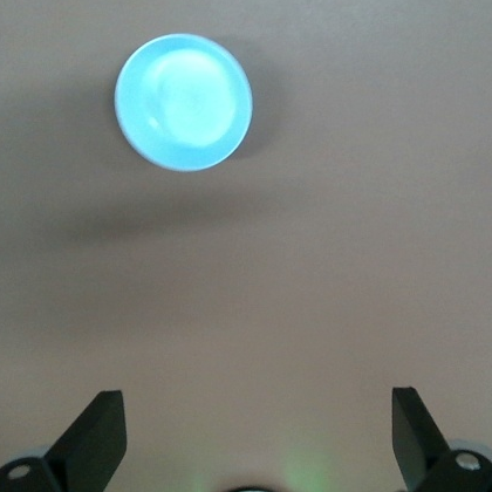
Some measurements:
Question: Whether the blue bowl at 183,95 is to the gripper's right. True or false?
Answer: false

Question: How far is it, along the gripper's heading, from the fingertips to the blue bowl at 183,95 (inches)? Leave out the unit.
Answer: 11.7

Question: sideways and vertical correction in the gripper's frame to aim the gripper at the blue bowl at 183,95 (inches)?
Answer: left by 3.5, up by 6.3

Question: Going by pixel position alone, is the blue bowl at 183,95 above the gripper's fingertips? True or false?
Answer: true

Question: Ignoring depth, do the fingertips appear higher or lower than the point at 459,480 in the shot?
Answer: higher

